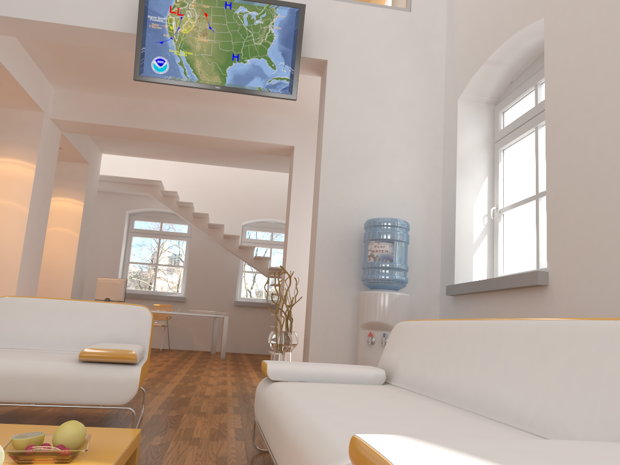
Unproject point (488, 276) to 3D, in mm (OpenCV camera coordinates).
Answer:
(1480, 364, 4458)

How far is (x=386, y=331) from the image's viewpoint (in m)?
4.13

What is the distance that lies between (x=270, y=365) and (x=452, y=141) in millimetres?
3117

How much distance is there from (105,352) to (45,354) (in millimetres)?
502

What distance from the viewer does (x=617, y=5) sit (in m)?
2.72

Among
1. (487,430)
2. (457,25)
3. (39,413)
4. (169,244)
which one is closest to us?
(487,430)

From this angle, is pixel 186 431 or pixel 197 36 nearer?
pixel 186 431

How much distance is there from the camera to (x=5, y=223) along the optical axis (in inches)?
251

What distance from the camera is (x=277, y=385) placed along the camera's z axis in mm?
2150

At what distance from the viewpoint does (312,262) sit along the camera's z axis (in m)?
4.72

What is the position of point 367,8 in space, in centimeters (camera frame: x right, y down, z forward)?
(54, -210, 504)

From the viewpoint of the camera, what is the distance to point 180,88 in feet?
21.8

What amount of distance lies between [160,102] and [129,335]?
4660 mm

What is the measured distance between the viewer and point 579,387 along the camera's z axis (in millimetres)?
1244

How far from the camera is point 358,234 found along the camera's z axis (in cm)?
466

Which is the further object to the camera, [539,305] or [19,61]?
[19,61]

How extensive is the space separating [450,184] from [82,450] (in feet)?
12.4

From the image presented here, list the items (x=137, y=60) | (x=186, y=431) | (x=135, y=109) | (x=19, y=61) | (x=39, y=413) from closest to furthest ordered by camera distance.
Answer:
(x=186, y=431)
(x=39, y=413)
(x=137, y=60)
(x=19, y=61)
(x=135, y=109)

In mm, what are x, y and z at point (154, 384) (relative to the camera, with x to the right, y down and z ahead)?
(-1394, 1356, 4801)

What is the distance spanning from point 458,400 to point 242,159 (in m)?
8.01

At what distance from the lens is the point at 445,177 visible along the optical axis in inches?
189

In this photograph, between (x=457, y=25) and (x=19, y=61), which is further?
(x=19, y=61)

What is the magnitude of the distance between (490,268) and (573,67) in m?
1.89
